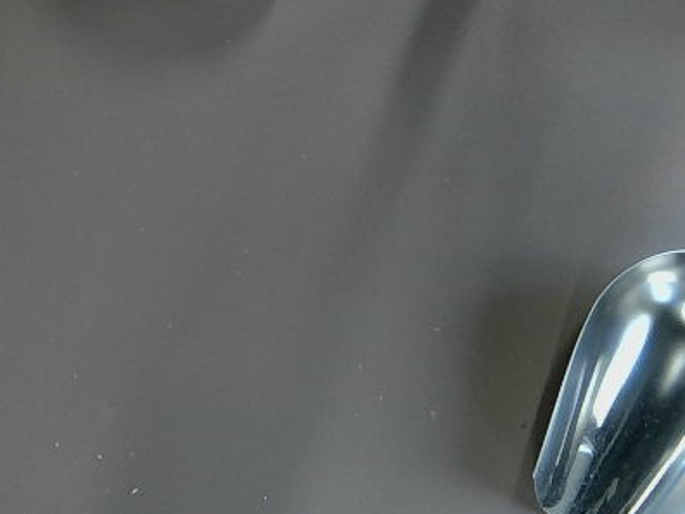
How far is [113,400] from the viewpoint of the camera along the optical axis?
1.316 ft

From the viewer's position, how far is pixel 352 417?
0.401 metres

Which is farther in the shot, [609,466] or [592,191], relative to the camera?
[592,191]

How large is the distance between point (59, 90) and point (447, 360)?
0.250 m

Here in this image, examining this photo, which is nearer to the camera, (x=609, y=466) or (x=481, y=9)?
(x=609, y=466)

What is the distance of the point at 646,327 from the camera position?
384mm

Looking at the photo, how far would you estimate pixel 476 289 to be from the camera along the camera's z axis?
41.2 cm

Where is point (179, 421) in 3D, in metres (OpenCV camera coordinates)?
(-0.082, 0.083, 0.400)

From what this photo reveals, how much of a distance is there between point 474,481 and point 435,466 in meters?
0.021

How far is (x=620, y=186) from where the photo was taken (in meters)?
0.422

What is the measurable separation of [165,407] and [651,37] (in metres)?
0.323

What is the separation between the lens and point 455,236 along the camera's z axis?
1.367ft

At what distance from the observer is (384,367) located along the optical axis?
0.405 m

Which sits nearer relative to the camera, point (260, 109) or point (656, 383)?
point (656, 383)

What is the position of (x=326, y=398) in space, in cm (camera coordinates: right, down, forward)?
(-0.8, 7.1, 40.2)

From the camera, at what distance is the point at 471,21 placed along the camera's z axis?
1.428ft

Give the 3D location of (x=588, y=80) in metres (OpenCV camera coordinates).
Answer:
(0.132, -0.095, 0.431)

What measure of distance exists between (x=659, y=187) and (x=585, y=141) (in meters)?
0.045

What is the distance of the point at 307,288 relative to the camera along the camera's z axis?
41.1 centimetres

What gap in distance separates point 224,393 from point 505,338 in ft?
0.478

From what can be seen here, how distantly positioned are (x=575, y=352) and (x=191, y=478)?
7.71 inches
